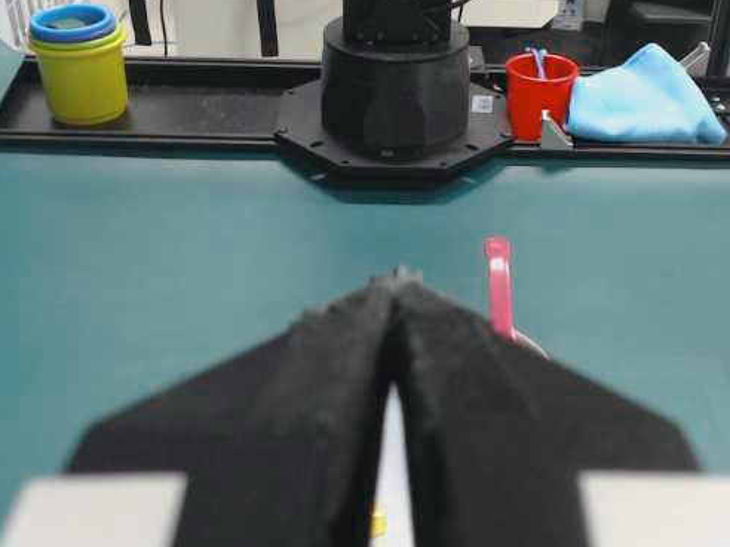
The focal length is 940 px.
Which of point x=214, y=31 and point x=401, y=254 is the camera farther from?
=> Point x=214, y=31
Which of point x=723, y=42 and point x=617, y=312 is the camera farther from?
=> Point x=723, y=42
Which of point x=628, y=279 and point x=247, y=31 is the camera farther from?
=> Point x=247, y=31
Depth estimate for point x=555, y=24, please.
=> About 174.6 centimeters
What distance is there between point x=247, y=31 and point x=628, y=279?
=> About 123.0 centimeters
